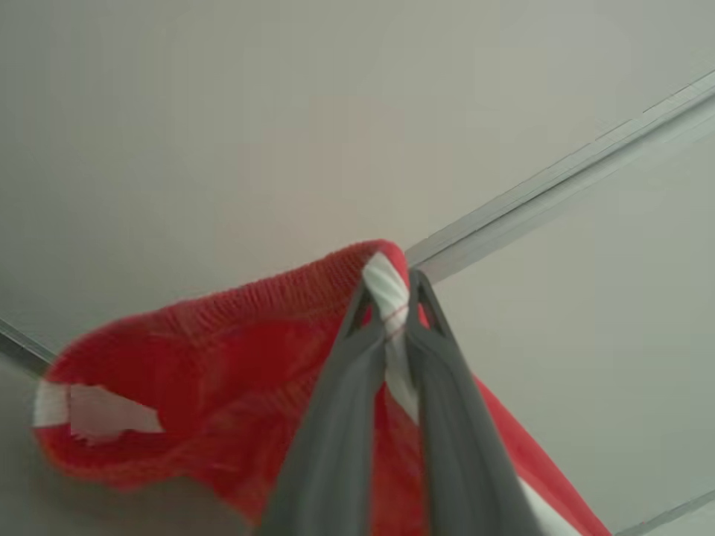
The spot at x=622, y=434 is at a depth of 65.7 cm.
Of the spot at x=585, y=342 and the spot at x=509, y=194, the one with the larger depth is the spot at x=585, y=342.
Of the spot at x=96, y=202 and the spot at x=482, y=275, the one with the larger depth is the spot at x=482, y=275.
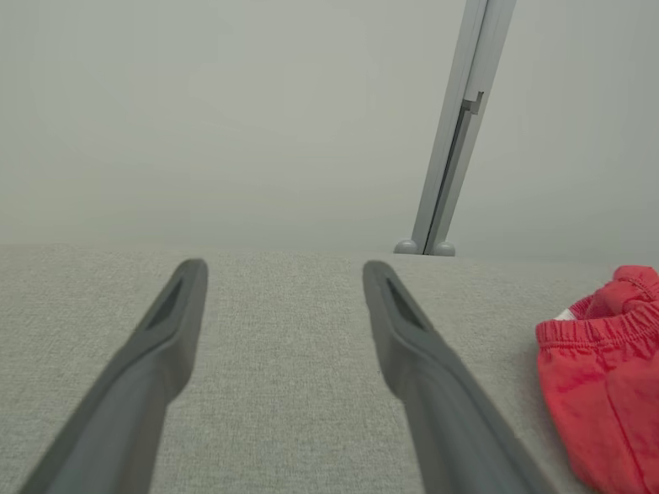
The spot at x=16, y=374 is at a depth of 24.1 cm.
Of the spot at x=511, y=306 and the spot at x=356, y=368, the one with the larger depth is the spot at x=511, y=306.
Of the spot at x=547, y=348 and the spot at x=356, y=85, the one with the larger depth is the spot at x=356, y=85.
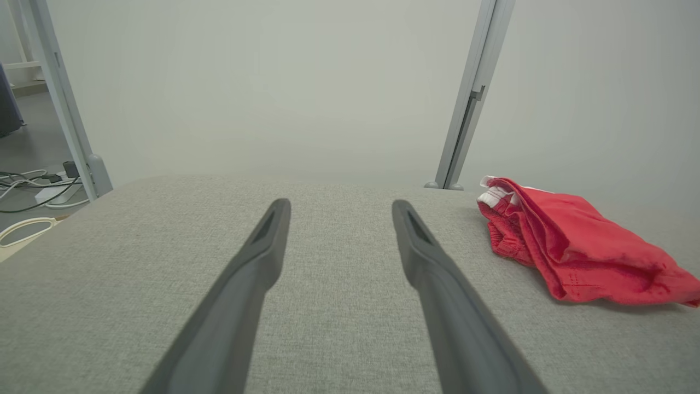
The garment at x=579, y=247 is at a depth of 23.5 cm.
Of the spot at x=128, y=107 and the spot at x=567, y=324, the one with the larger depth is the spot at x=128, y=107.
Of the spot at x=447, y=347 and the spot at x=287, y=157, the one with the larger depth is the spot at x=287, y=157.
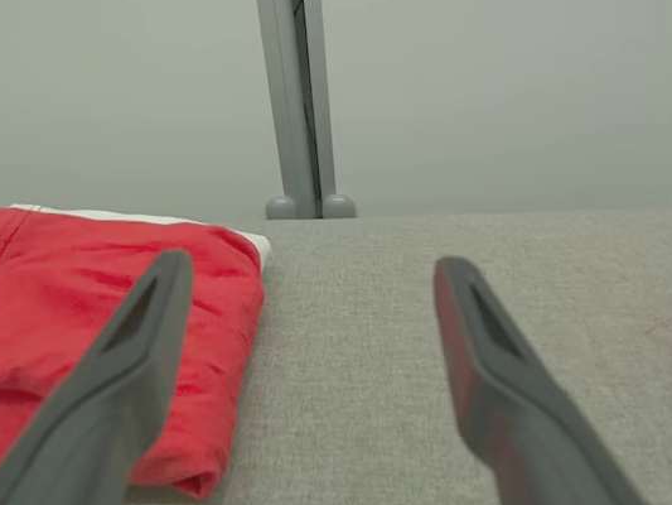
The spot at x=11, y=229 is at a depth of 31.8 cm.
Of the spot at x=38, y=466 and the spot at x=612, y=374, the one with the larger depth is the spot at x=612, y=374.
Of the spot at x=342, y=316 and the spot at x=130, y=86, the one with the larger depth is the spot at x=130, y=86.
